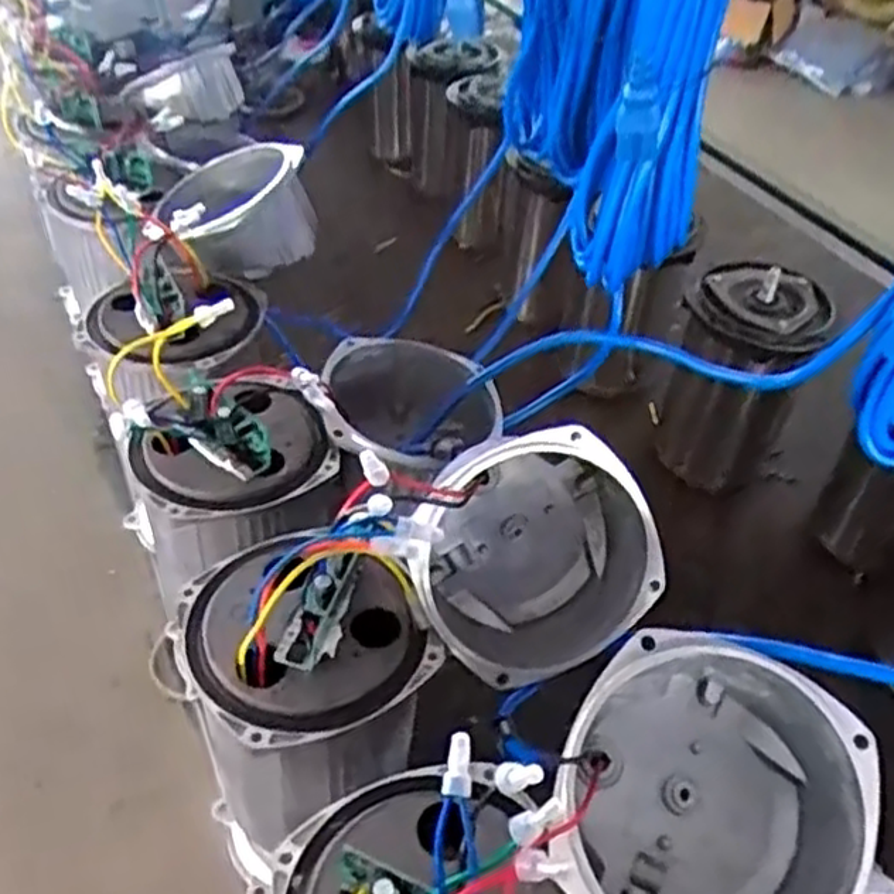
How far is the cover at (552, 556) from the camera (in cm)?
51.1
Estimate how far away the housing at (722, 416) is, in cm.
85.2
